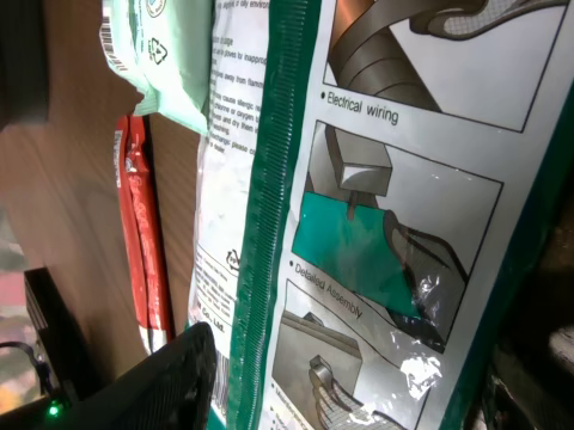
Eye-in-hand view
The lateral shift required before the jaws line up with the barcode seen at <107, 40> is 103 millimetres to the left.
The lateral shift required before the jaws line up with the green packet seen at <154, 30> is 67 millimetres to the left.
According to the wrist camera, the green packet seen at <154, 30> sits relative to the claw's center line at 74 millimetres up.
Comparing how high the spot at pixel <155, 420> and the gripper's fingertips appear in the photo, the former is lower.
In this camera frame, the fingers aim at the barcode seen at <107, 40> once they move up.
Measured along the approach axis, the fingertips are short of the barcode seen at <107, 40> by 111 millimetres.
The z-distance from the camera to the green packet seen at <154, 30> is 138 millimetres.
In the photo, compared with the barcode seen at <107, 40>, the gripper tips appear lower.
